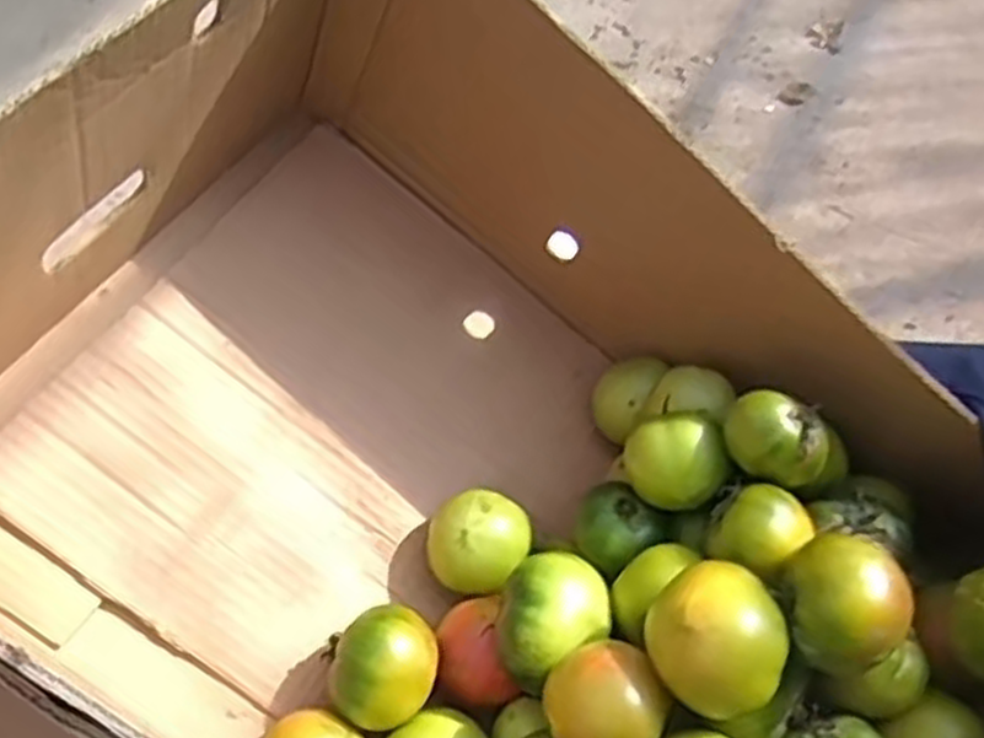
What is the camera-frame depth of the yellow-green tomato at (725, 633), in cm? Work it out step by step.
Edges: (719, 560), (719, 726)
True size across the view ≈ 7.5 cm
Size in the image = 726 - 560 = 166 px
Focal length ≈ 980 px
Depth = focal length × true size / size in the image = 980 × 7.5 / 166 = 44.3 cm
